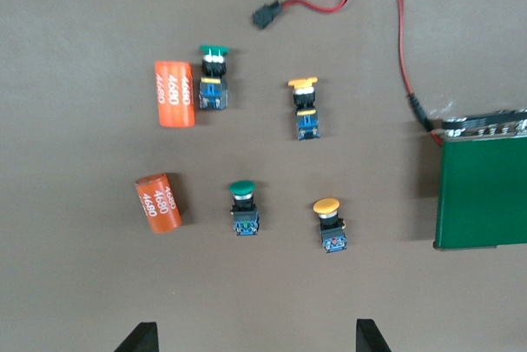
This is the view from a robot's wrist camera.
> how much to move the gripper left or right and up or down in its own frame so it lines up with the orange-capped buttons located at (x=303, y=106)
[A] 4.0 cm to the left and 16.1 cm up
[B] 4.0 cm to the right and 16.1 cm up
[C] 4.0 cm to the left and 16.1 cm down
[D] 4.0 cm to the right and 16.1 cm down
[B] 4.0 cm to the right and 16.1 cm up
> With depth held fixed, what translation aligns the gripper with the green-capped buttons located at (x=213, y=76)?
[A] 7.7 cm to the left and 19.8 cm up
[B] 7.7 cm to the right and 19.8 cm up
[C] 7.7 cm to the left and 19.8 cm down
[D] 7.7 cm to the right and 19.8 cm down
[A] 7.7 cm to the left and 19.8 cm up
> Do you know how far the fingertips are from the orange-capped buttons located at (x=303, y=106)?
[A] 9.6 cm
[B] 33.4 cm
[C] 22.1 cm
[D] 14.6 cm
[B] 33.4 cm
